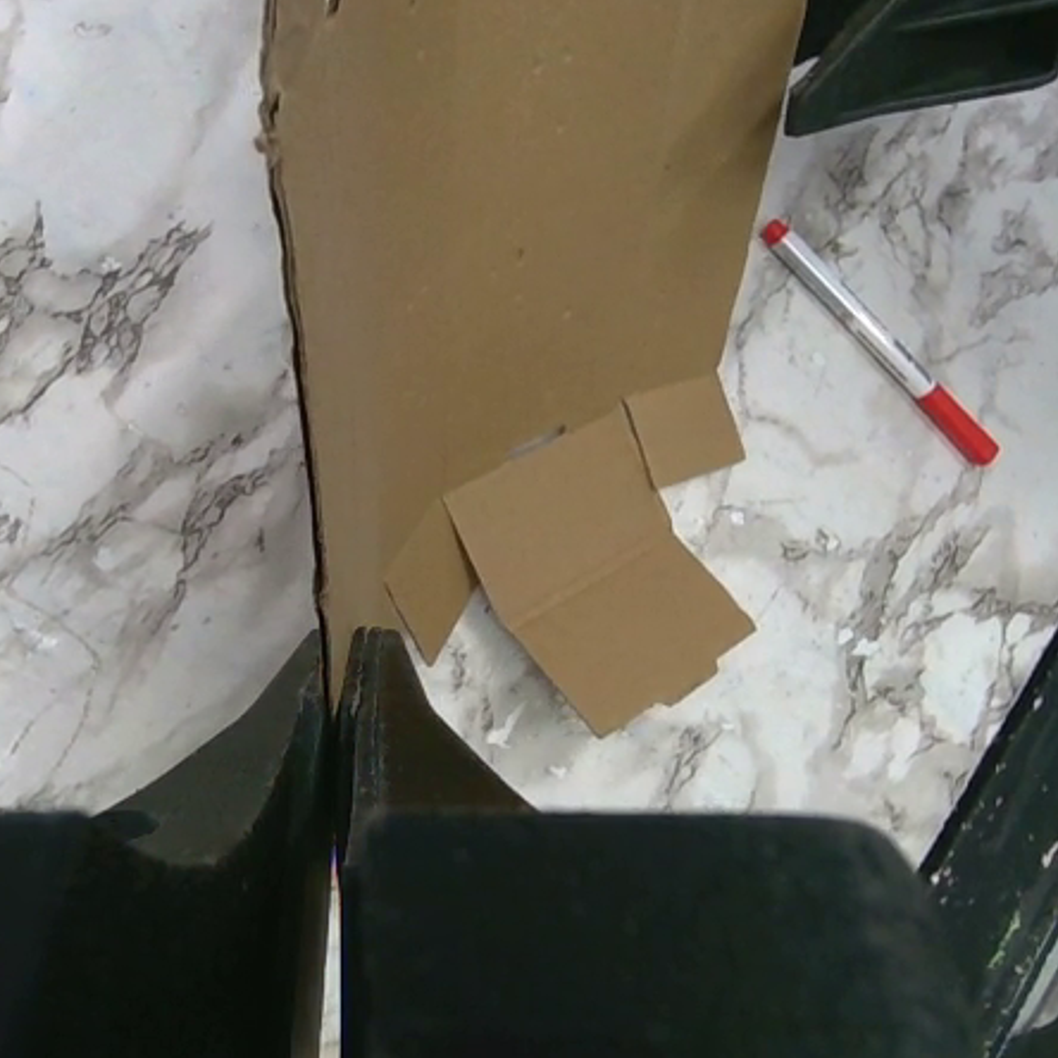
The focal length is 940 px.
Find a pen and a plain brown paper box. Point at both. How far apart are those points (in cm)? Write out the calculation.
Pen: pixel (966, 434), depth: about 40.0 cm
Plain brown paper box: pixel (537, 291), depth: about 25.8 cm
Difference across the image: about 20.9 cm
Depth difference = 40.0 - 25.8 = 14.2 cm
Straight-line distance = sqrt(difference across the image^2 + depth difference^2) = sqrt(20.9^2 + 14.2^2) = 25.3 cm
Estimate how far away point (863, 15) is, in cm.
26.2
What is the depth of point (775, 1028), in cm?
2.9
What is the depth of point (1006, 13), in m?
0.27
